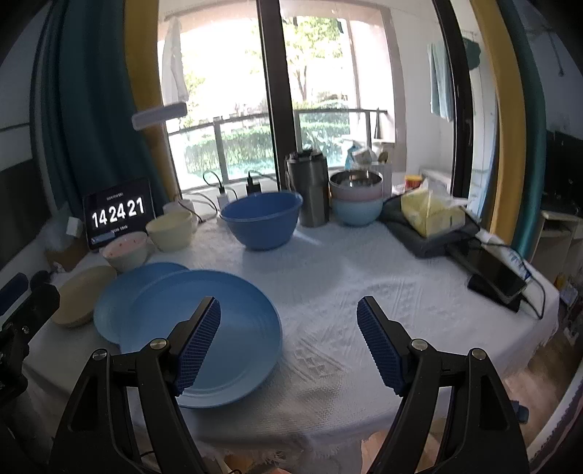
Compute the depth of the counter near [364, 276] in camera coordinates. Measure in centimetres.
=> approximately 33.2 cm
distance camera point [158, 333]
Measure in centimetres.
=> approximately 22.9 cm
How far back from the lens is point [134, 313] in centimetres?
=> approximately 22.3 cm
What is the Euclidean distance between point [271, 163] and the counter near [364, 276] in centimetres?
=> approximately 199.0 cm
Work out how far point [271, 163] is from the camera's viewpoint. Measure in centimetres.
=> approximately 213.2 cm
From this vantage point, how far off is point [282, 191] in centimetres?
=> approximately 49.3 cm
Tell me if point [428, 136] is beyond 330 cm from the camera. True or false?
=> false
At what distance from the camera does point [455, 288] appear in centimetres?
=> approximately 26.2 cm
